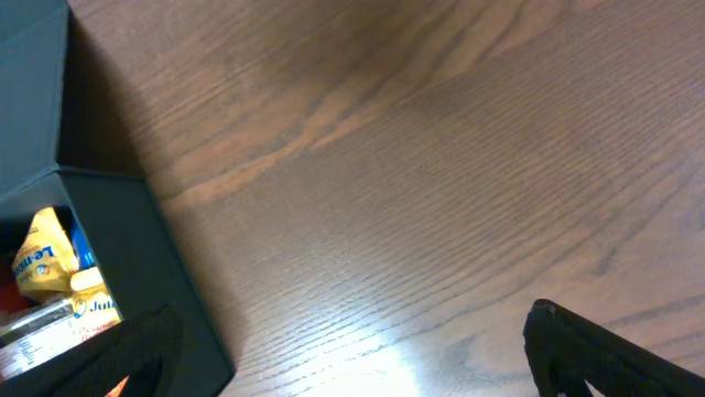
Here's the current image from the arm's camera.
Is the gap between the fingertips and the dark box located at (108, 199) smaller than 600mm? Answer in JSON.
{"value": true}
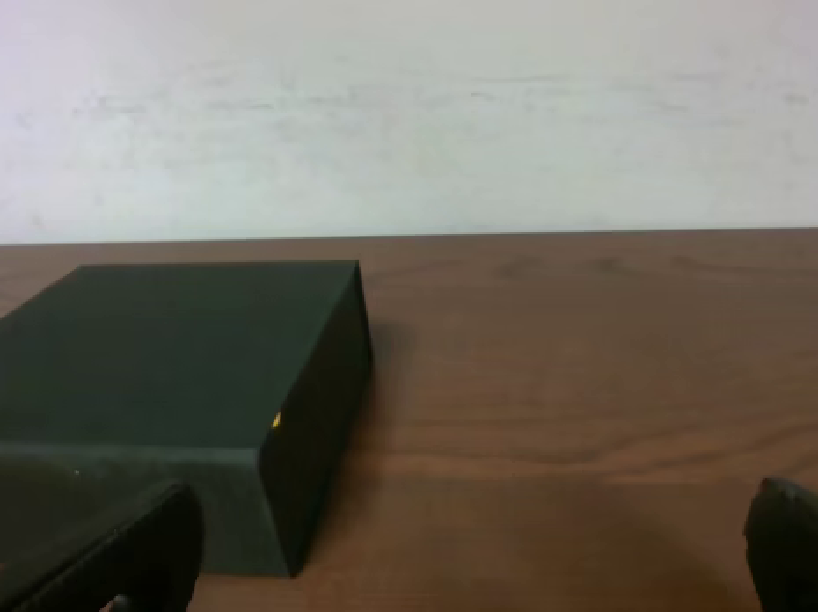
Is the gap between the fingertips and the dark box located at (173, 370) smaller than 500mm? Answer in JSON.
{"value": true}
